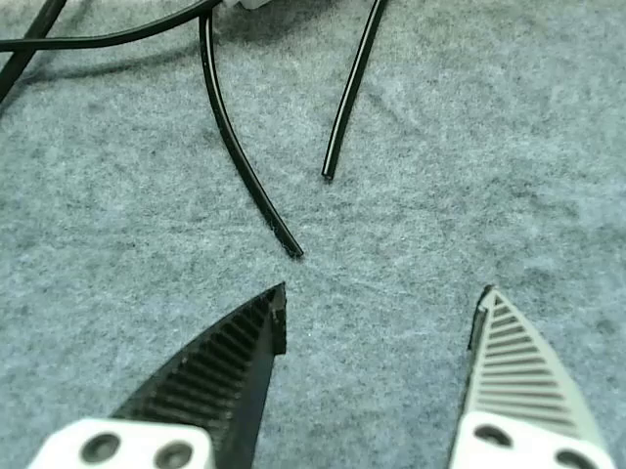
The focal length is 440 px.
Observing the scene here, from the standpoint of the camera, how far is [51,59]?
163 mm

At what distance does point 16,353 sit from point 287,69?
0.137 metres

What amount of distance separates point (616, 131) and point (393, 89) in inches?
3.44

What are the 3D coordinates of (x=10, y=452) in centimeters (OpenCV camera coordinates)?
(-9.8, 7.1, 14.2)

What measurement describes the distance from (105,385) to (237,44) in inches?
5.12

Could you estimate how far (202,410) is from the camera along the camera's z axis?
82 millimetres

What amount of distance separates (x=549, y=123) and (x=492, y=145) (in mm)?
24

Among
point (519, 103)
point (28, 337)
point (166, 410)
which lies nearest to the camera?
point (166, 410)

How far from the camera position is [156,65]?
0.540 ft

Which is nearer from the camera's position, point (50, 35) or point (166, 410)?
point (166, 410)

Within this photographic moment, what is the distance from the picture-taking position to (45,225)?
154 mm

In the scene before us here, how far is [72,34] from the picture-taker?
165mm

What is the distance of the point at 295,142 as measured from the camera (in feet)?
0.533

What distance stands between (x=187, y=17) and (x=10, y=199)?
8.9 cm

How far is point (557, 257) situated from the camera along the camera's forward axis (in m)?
0.160

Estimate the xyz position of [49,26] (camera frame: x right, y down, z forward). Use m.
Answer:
(-0.094, -0.074, 0.157)

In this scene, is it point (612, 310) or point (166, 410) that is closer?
point (166, 410)

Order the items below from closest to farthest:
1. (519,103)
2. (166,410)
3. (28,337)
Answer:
(166,410) < (28,337) < (519,103)

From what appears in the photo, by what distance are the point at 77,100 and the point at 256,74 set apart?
0.215ft

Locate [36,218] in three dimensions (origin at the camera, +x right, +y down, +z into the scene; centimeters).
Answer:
(-9.6, -0.6, 15.4)

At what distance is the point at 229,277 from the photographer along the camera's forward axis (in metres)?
0.154

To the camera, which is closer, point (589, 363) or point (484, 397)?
point (484, 397)

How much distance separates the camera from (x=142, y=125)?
0.527 ft
